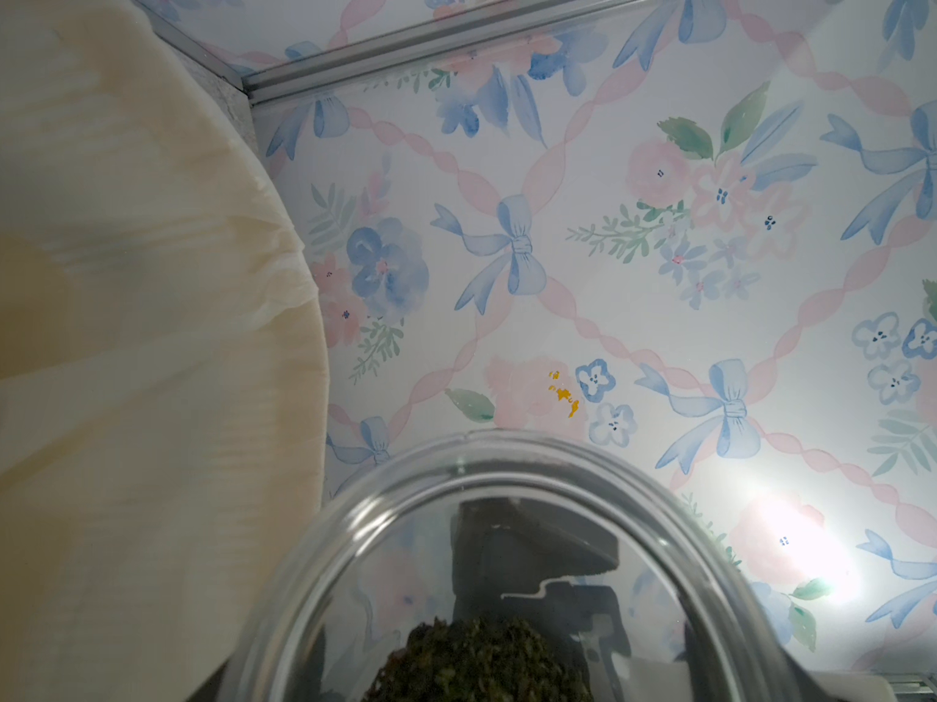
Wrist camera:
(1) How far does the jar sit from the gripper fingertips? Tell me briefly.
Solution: It's 3.6 cm.
